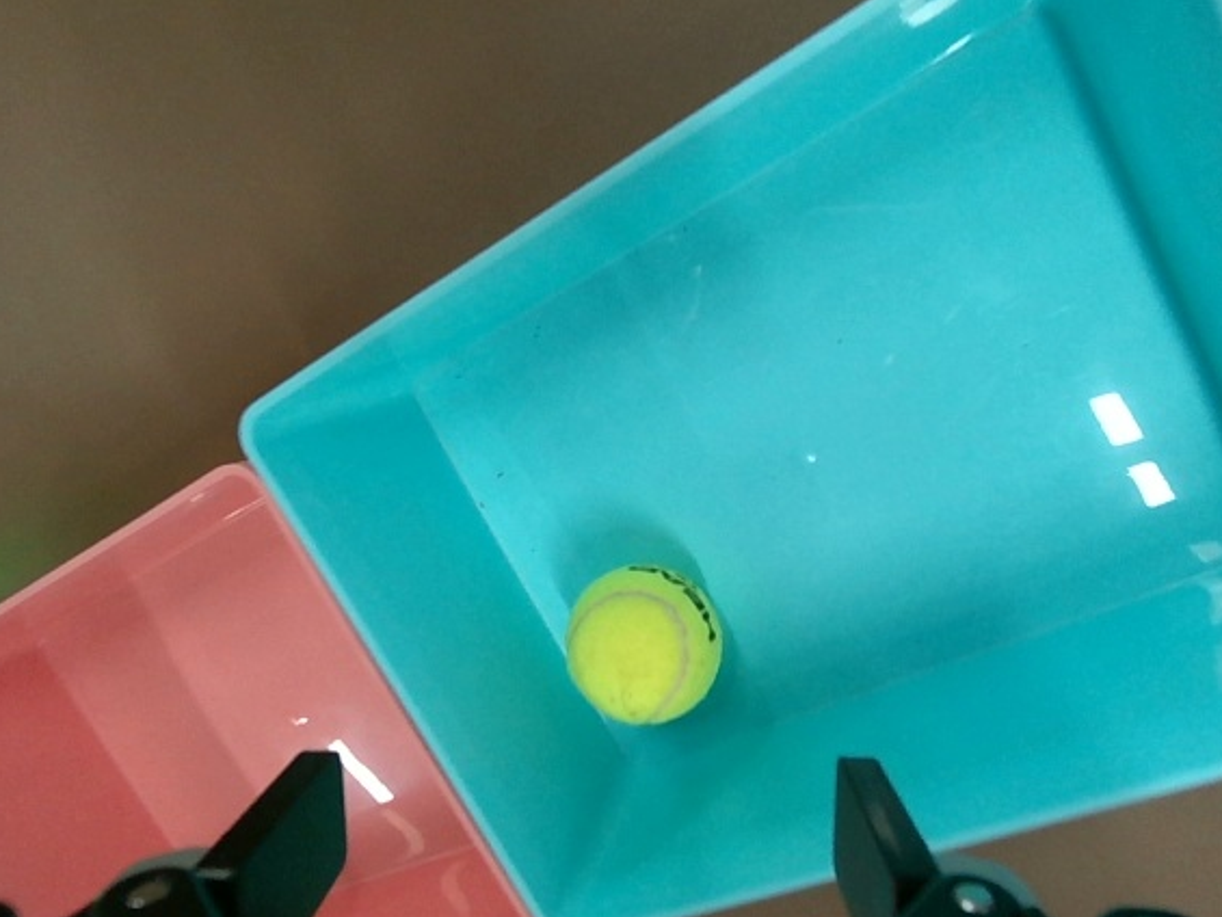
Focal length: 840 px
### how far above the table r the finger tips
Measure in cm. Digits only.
20.7

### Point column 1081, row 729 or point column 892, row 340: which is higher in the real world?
point column 1081, row 729

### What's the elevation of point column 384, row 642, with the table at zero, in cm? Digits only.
9.1

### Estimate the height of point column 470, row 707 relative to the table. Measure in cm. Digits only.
7.0

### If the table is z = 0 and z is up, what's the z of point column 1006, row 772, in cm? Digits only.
7.2

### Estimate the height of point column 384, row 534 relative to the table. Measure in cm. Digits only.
6.1

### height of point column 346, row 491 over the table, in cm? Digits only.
6.7

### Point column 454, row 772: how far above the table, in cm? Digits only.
9.4

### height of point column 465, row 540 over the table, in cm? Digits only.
1.8

